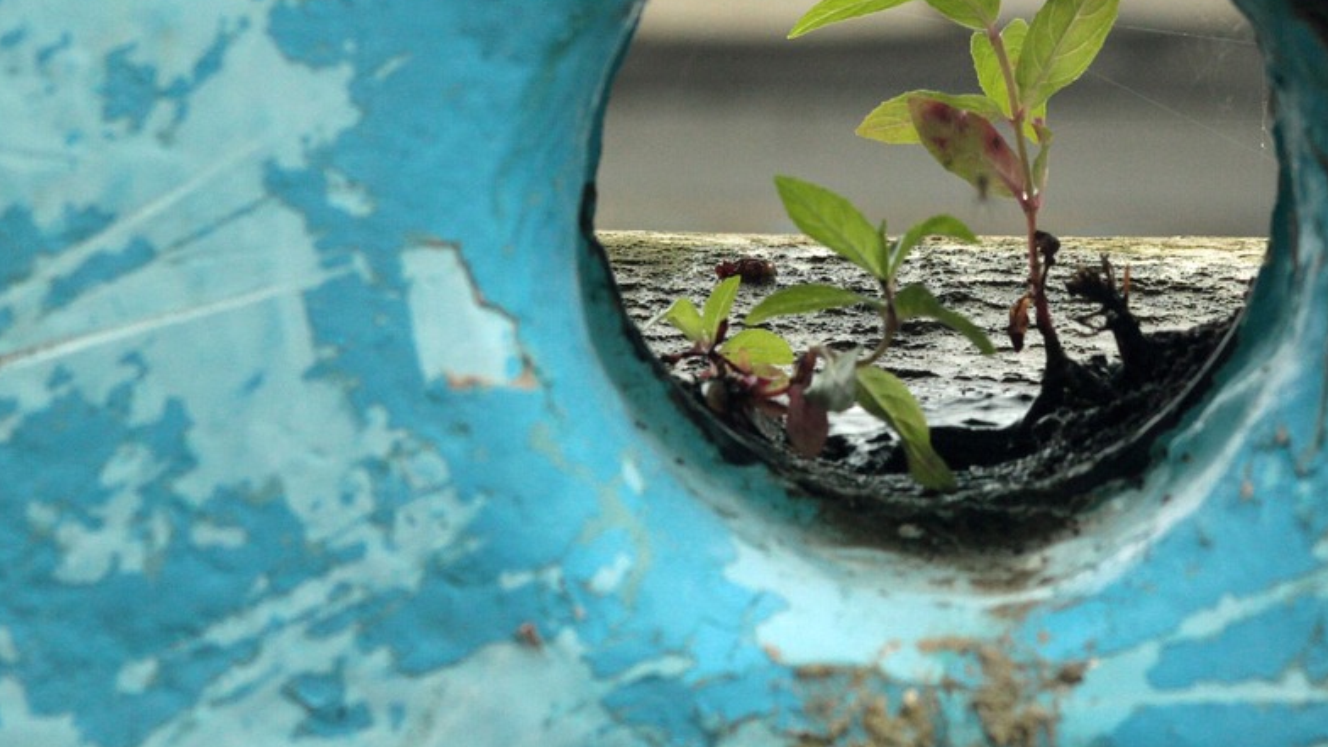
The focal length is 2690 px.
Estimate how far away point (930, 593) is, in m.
0.279
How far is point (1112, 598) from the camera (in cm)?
27.5
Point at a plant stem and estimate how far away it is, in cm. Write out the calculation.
Position in the image: (1027, 207)
Edges: (1000, 26), (1052, 368)
Span in the image = √((1052 - 1000)² + (368 - 26)²) = 346 px
True span ≈ 4.7 cm
Distance = focal length × true span / span in the image = 2690 × 4.7 / 346 = 36.5 cm
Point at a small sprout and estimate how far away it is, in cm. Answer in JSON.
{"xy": [996, 43], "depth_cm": 34.3}
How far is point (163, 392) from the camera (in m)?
0.265
